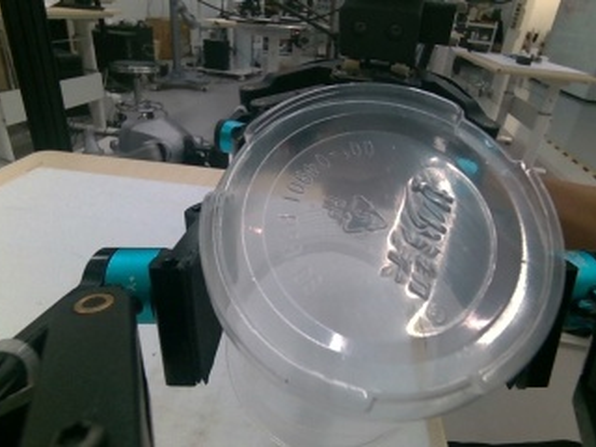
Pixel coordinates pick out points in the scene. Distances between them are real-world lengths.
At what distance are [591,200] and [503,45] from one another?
4.351 m

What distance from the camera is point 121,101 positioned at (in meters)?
2.996

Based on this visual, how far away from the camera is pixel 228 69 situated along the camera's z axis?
4.736 metres

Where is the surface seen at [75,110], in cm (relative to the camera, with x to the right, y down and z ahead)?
(-145.9, -73.9, 267.2)

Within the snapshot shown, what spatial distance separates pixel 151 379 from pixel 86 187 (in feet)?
1.151

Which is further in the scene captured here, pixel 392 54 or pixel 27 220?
pixel 27 220

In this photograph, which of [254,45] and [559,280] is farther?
[254,45]

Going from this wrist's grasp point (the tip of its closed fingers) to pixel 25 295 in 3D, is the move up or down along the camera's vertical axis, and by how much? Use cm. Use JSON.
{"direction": "down", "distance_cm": 5.5}

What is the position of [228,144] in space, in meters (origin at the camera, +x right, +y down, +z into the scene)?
(-0.034, -0.039, 0.201)

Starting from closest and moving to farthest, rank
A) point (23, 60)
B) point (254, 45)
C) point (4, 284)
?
point (4, 284), point (23, 60), point (254, 45)

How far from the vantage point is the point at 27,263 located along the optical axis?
0.390 metres

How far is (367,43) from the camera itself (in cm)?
21.8

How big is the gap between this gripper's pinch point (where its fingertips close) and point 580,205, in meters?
0.232

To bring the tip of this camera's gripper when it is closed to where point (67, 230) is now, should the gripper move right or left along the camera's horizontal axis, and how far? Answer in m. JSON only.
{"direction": "left", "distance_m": 0.265}

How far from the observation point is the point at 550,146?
334.4 cm

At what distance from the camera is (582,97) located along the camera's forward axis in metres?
4.912

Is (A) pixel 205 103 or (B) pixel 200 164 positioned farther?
(A) pixel 205 103

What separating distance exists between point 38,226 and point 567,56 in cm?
566.9

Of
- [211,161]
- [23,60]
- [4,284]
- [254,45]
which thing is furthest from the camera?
[254,45]

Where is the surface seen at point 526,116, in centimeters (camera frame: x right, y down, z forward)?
(168.3, -78.9, 292.5)

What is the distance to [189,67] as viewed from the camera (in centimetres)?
463.7

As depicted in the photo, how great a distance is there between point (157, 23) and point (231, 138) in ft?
15.238

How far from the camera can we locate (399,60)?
0.713 ft

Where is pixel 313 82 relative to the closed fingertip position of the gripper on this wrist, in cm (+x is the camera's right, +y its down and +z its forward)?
(-0.3, -8.9, 12.1)

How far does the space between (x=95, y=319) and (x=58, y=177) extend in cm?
58.5

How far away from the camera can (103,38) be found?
325.4 cm

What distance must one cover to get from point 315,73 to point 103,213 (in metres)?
0.360
